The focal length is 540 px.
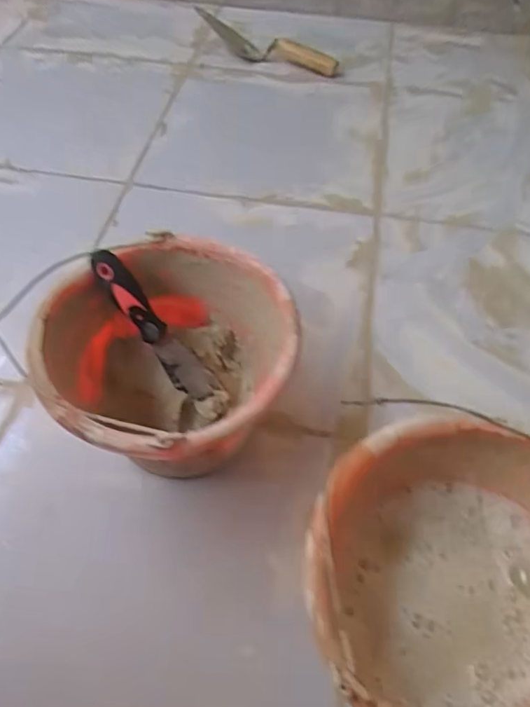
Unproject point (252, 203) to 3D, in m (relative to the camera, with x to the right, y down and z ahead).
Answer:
(-0.020, -0.235, 0.858)

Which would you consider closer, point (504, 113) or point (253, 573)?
point (253, 573)

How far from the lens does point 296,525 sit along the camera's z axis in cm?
53.8

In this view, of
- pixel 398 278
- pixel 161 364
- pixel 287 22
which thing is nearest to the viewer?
pixel 161 364

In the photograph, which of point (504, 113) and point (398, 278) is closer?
point (398, 278)

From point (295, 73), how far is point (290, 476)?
886 mm

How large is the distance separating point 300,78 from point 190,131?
27.3cm

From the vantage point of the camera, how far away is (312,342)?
694 mm

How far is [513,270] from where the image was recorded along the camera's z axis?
0.763 meters

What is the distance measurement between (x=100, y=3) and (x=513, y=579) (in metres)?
1.411

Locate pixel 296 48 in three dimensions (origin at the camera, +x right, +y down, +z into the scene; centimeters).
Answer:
(6.1, -58.6, 106.6)

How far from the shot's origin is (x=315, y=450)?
59.5cm

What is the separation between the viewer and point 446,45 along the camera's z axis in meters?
1.204

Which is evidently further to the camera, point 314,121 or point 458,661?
point 314,121

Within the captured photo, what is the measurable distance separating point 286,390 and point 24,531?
1.039 feet

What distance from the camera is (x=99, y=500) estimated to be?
1.787 ft

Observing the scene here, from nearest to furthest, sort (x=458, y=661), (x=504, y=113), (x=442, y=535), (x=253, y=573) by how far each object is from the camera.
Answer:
(x=458, y=661) → (x=442, y=535) → (x=253, y=573) → (x=504, y=113)

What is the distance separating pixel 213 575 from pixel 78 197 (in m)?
0.620

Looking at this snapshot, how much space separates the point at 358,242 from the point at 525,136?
1.374 ft

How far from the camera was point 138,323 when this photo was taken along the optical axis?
552 millimetres

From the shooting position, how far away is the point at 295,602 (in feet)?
1.605

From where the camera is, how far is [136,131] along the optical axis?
1.018 meters

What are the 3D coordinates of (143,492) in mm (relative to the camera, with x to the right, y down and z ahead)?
(-126, 144, 549)
